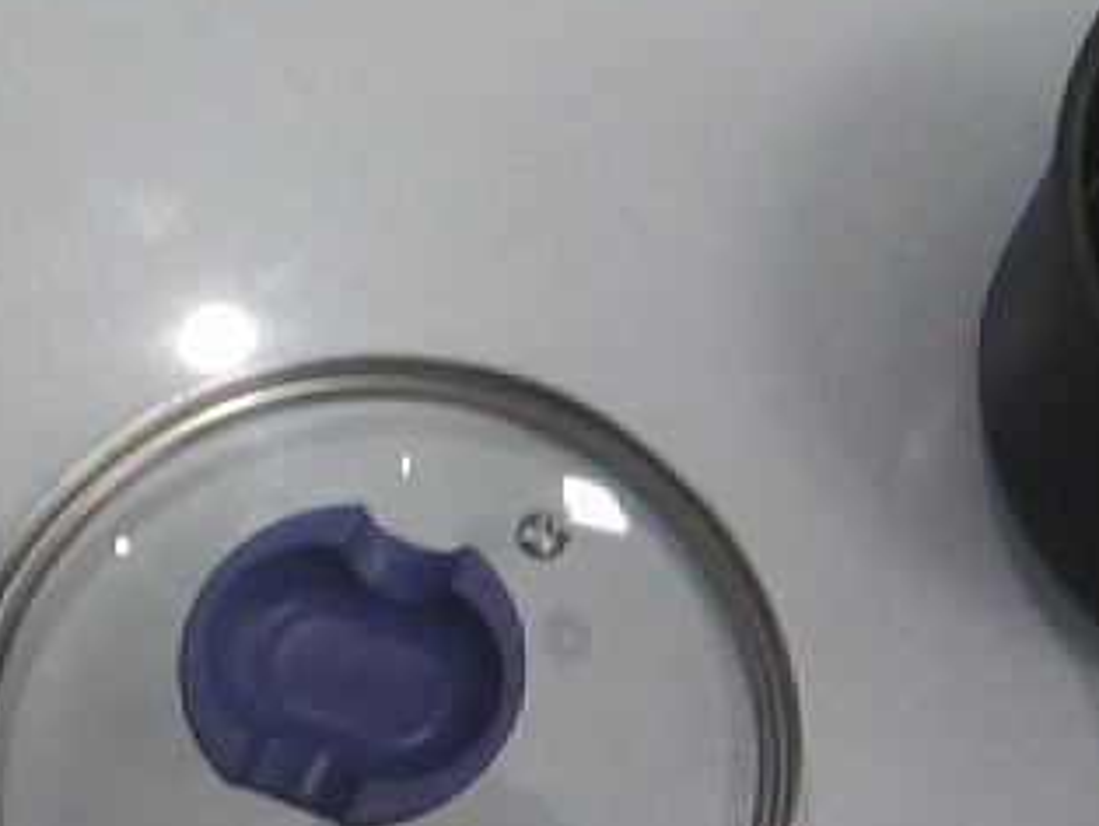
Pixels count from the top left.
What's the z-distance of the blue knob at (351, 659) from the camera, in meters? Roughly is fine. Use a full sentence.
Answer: Measured from the camera, the blue knob at (351, 659) is 0.31 m away.
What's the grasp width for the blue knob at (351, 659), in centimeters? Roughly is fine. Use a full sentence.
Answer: The blue knob at (351, 659) measures 6 cm across.
